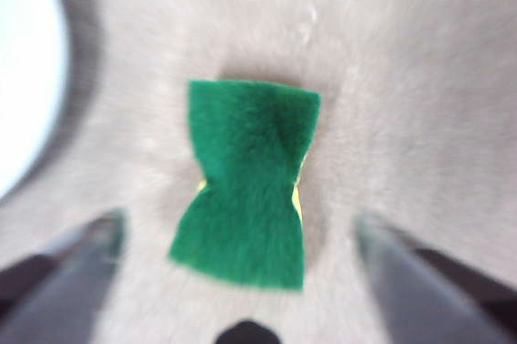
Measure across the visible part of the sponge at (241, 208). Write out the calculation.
True size ≈ 9.8 cm
Edges: (234, 282), (254, 81)
Size in pixels = √((254 - 234)² + (282 - 81)²) = 202 px
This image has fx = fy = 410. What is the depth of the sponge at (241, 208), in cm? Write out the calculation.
Depth = focal length · true size / size in pixels = 410 · 9.8 / 202 = 19.9 cm
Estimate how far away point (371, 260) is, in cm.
10.8
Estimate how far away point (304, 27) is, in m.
0.23
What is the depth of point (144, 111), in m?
0.24
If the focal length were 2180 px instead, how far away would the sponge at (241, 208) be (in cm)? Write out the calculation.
Depth = focal length · true size / size in pixels = 2180 · 9.8 / 202 = 105.8 cm
